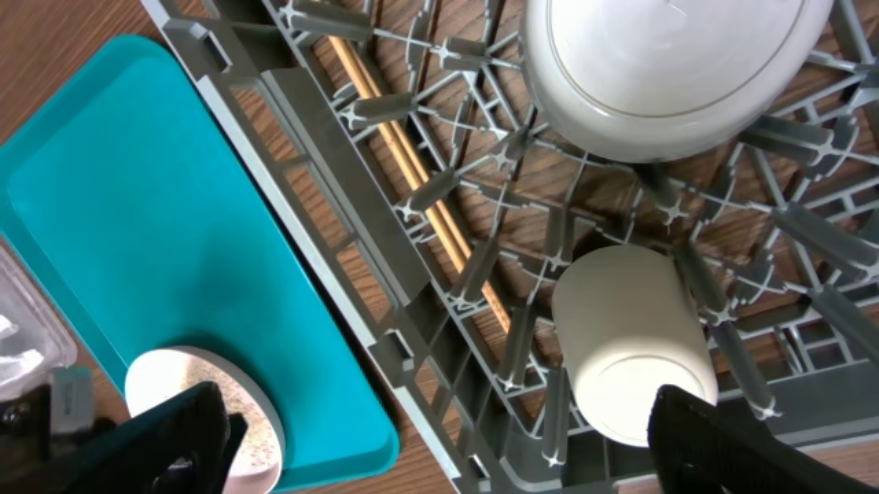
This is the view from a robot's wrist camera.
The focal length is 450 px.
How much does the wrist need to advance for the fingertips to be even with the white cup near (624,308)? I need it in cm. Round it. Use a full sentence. The along-axis distance from the fingertips to the white cup near (624,308) works out to 10 cm.
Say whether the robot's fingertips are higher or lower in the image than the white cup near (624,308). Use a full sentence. The robot's fingertips are lower in the image.
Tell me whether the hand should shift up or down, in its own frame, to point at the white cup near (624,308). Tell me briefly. It's down.
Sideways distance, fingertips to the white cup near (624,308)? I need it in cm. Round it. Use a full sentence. Compared with the fingertips, the white cup near (624,308) sits off to the side by 8 cm to the right.
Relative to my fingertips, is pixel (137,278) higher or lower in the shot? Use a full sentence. In the shot, pixel (137,278) appears higher than the fingertips.
